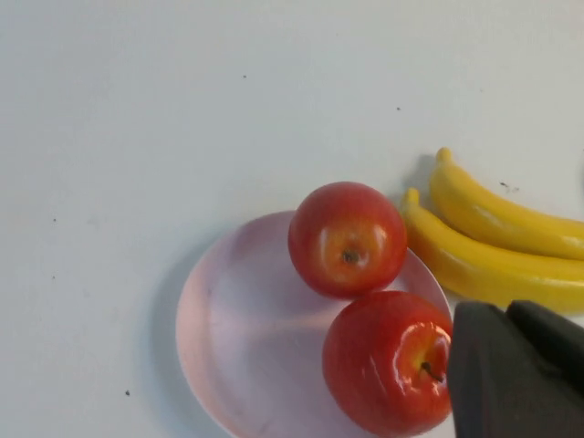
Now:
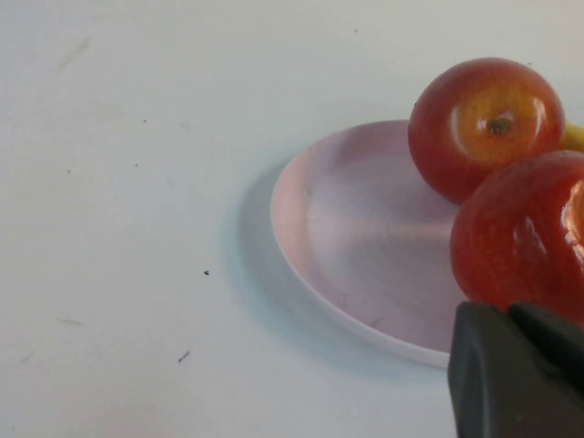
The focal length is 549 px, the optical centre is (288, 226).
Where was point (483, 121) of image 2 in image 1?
[340, 250]
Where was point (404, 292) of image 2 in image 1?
[291, 390]
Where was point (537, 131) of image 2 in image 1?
[382, 257]
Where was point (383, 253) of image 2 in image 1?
[273, 351]
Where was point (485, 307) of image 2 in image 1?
on the gripper
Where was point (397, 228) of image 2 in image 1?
[284, 323]
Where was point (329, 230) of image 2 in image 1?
[228, 333]
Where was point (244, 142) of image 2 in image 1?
[145, 238]
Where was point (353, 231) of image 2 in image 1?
[248, 331]
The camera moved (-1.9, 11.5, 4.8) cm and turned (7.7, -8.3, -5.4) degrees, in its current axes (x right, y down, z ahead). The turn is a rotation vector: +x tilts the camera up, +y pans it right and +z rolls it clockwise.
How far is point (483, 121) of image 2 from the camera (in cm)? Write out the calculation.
Match in image 1: (340, 250)
Lens distortion: small
Without the rotation = (340, 250) rotated by (-7.7, 8.3, 5.4) degrees = (417, 335)
Disparity in y = 335 − 121 = 214 px
Pixels from centre = 335 − 226 = 109 px
Depth = (focal length × move down − pixels from centre × move ahead) / disparity = (549 × 11.5 − 109 × 4.8) / 214 = (6313.5 − 523.2) / 214 = 5790.3 / 214 = 27.1 cm
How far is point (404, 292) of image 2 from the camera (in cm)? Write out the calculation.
Match in image 1: (291, 390)
Lens distortion: small
Without the rotation = (291, 390) rotated by (-7.7, 8.3, 5.4) degrees = (353, 480)
Disparity in y = 480 − 292 = 188 px
Pixels from centre = 480 − 226 = 254 px
Depth = (focal length × move down − pixels from centre × move ahead) / disparity = (549 × 11.5 − 254 × 4.8) / 188 = (6313.5 − 1219.2) / 188 = 5094.3 / 188 = 27.1 cm
